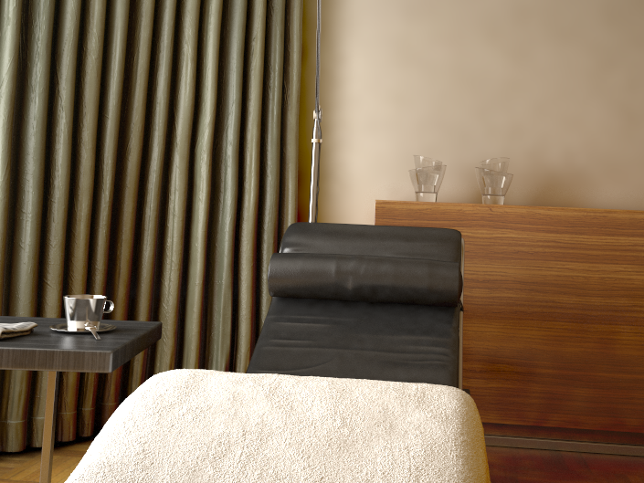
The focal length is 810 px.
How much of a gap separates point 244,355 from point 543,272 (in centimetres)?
120

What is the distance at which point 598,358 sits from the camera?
298cm

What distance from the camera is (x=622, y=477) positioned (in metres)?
2.72

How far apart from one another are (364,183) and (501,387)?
106 cm

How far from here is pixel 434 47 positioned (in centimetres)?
349

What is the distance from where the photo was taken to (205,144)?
124 inches

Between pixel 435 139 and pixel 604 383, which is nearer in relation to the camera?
pixel 604 383

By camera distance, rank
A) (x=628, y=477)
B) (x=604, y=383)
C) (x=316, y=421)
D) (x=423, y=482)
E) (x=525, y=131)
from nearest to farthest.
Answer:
(x=423, y=482), (x=316, y=421), (x=628, y=477), (x=604, y=383), (x=525, y=131)

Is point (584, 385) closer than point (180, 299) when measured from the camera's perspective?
Yes

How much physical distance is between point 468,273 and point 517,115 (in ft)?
2.72

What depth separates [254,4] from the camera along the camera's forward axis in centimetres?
325

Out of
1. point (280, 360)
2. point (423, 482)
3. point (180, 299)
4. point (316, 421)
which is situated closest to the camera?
point (423, 482)

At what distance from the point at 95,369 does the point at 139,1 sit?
1.75 meters

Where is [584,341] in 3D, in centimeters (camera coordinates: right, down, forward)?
(97, 37, 299)

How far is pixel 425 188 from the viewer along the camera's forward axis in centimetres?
318

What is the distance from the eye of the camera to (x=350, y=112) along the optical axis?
140 inches

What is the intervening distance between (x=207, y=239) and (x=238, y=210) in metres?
0.17

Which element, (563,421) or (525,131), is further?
(525,131)

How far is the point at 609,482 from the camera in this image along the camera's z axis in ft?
8.72

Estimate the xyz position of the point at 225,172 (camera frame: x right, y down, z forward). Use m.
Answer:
(-0.38, -0.28, 3.22)

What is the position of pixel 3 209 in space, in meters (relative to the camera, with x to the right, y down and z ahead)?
(-1.03, -0.11, 2.68)

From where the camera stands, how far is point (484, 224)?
3.04 meters

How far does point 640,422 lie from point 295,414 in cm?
205
